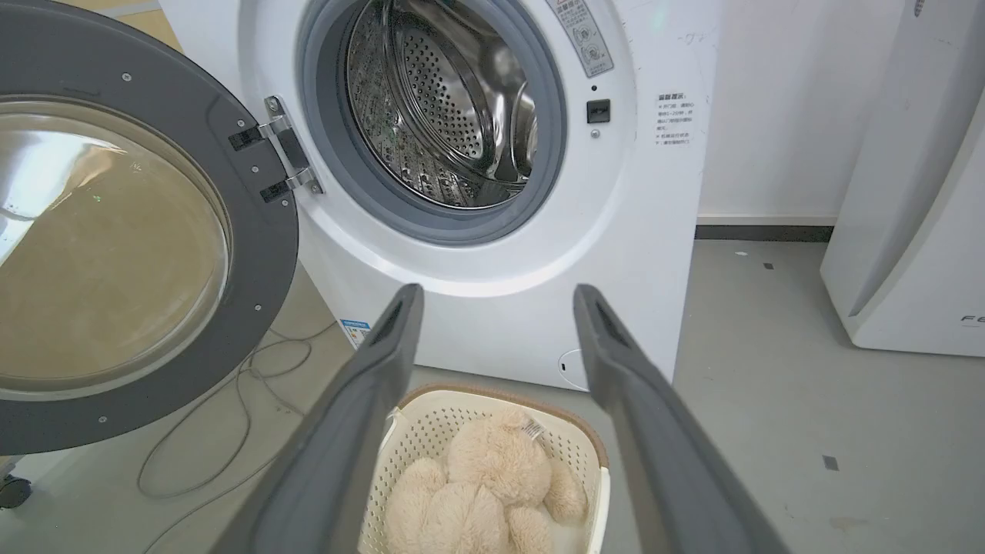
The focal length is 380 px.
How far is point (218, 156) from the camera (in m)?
0.451
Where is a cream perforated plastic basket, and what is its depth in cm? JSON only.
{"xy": [439, 406], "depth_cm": 56.9}
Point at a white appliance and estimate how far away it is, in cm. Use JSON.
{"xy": [904, 258], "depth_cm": 51.0}
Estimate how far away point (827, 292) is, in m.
0.711
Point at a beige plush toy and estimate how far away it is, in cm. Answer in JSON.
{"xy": [463, 510], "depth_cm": 43.7}
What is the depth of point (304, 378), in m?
0.850
